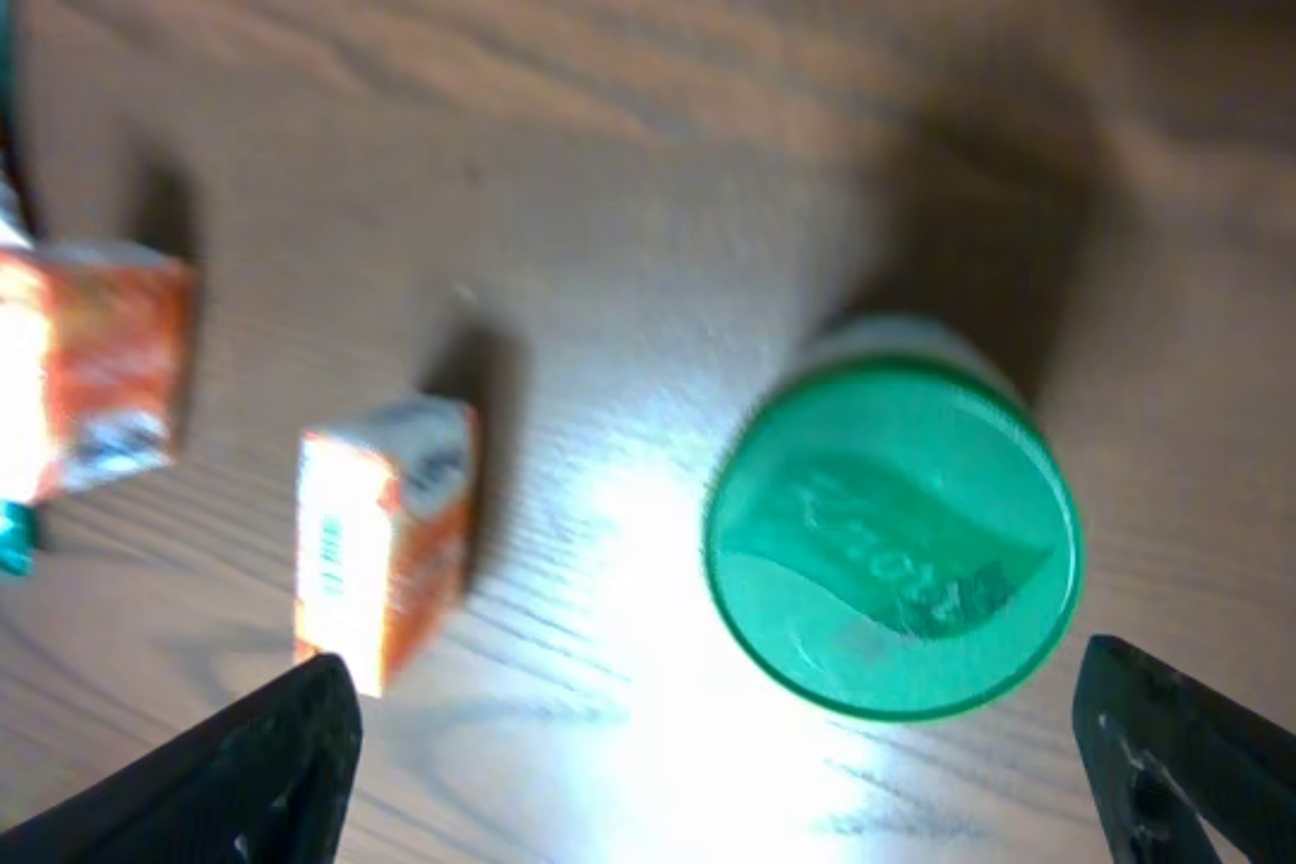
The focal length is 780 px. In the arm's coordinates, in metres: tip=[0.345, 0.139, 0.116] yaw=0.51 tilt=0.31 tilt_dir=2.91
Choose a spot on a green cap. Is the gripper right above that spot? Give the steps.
Green cap: at (891, 543)
Going straight down, the gripper lands at: (763, 562)
Offset right in the image: about 0.023 m
Offset up in the image: about 0.006 m
Image right, in the arm's axes = (cos(yaw), sin(yaw)) = (cos(0.51), sin(0.51)) = (0.873, 0.488)
Image up, in the arm's axes = (-sin(yaw), cos(yaw)) = (-0.488, 0.873)
Move = offset right * image right + offset up * image up = 0.023 * (0.873, 0.488) + 0.006 * (-0.488, 0.873) = (0.017, 0.016) m
Target = tip + move = (0.345, 0.139) + (0.017, 0.016) = (0.362, 0.155) m
Length of the move = sqrt(0.017^2 + 0.016^2) = 0.023 m
Lined up (within 0.02 m)? 0.023 >= 0.02, so no
